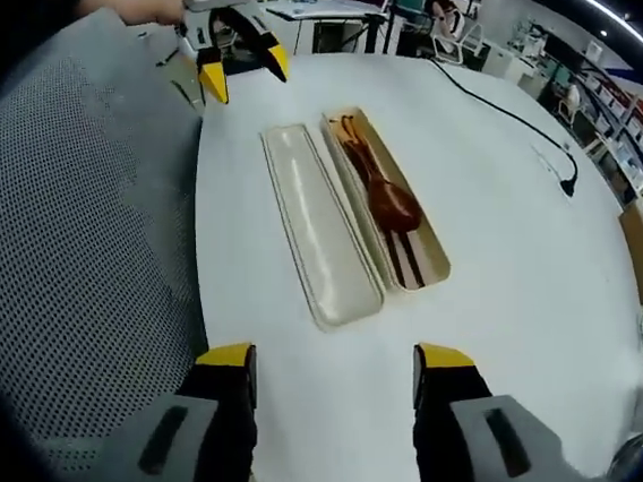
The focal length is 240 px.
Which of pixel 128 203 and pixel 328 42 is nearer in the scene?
pixel 128 203

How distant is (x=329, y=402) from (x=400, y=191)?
7.10 inches

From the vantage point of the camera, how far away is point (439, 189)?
240mm

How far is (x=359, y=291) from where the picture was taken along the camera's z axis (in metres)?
0.18

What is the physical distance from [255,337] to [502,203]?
1.021 feet

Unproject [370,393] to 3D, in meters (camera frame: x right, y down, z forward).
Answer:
(0.034, 0.109, 0.143)

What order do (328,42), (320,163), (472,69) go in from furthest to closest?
(472,69) > (328,42) > (320,163)

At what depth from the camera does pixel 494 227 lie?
21.7 cm

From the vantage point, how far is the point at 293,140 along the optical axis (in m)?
0.27

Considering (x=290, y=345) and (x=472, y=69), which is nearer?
(x=290, y=345)

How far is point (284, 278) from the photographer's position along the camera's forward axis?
0.19 m

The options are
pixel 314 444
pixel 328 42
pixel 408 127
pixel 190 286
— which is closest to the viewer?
pixel 314 444

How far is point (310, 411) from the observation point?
136mm

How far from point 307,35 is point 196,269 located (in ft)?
7.09

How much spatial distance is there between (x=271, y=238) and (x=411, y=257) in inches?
4.72

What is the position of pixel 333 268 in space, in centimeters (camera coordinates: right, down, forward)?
(1.0, 2.2, 19.1)

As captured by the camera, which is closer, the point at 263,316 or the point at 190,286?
the point at 263,316

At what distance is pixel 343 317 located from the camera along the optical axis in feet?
0.56

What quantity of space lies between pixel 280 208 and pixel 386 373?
16.8 centimetres

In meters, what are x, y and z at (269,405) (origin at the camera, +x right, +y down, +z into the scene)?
(-0.037, 0.116, 0.137)

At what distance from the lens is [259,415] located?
5.21 inches

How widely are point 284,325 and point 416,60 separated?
2.401 ft

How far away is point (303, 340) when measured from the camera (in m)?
0.16
